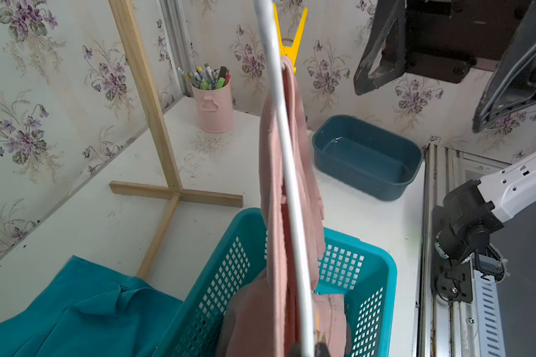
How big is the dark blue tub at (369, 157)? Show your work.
Physical size ≈ 25.7 cm
Edges: (315, 132), (413, 179)
Apparent size = sqrt((413 - 315)^2 + (179 - 132)^2) = 109 px
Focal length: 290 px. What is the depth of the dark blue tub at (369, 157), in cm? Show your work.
Distance = focal length * physical size / apparent size = 290 * 25.7 / 109 = 68.4 cm
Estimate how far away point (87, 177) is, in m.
0.663
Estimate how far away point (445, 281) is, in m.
0.532
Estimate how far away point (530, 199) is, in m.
0.439
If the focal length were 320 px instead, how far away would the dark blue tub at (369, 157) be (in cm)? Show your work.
Distance = focal length * physical size / apparent size = 320 * 25.7 / 109 = 75.4 cm
